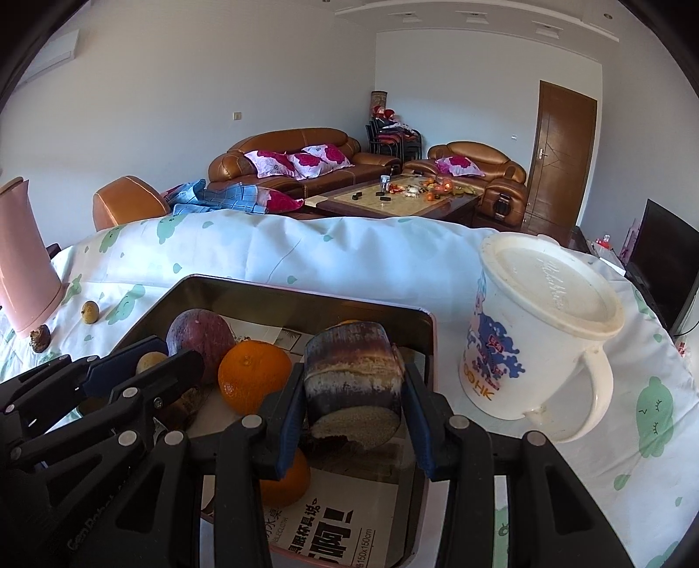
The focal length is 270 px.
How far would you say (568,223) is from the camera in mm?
2913

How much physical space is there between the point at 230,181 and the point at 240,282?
7.508 feet

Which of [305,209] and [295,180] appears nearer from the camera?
[305,209]

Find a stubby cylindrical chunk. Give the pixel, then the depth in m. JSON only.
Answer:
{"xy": [353, 375], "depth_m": 0.092}

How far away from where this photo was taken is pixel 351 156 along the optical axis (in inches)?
122.05

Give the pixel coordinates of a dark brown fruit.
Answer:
(38,338)

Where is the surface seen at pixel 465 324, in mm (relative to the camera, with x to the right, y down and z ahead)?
(94, 20, 211)

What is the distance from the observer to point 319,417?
89 millimetres

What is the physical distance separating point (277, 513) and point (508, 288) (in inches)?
6.23

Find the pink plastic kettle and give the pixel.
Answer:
(24, 258)

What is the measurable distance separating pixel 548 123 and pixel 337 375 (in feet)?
14.294

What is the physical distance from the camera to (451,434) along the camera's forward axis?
0.226 feet

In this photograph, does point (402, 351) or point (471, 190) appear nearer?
point (402, 351)

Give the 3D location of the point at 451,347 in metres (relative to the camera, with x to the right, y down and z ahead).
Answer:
(0.079, 0.037, 0.203)

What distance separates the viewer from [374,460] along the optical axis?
0.432 ft

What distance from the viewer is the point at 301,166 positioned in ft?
7.465

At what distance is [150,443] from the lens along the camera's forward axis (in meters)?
0.065

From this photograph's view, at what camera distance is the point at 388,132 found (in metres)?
3.311

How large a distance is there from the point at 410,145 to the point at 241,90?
2.442m
